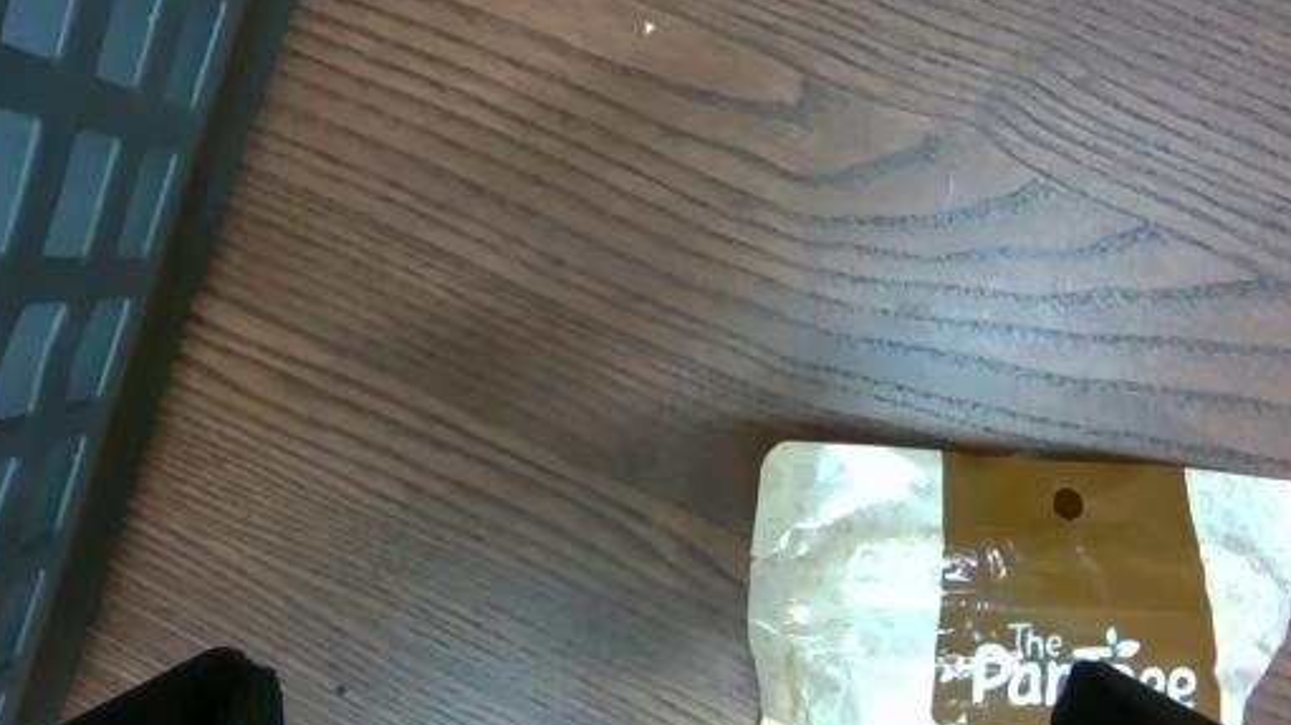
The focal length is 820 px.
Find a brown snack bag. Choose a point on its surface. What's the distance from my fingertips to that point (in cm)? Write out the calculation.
Where the fingertips would meet: at (646, 699), depth: about 9.5 cm
Brown snack bag: at (963, 572), depth: about 19.0 cm
Forward = object depth - fingertip depth = 19.0 - 9.5 = 9.5 cm
Right of the fingertips: about 7.3 cm
Down from the fingertips: about 0.4 cm
Straight-line distance = sqrt(forward^2 + right^2 + down^2) = sqrt(9.5^2 + 7.3^2 + 0.4^2) = 12.0 cm
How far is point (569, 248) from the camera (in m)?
0.231
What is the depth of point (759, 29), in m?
0.220
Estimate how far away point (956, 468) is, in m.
0.212
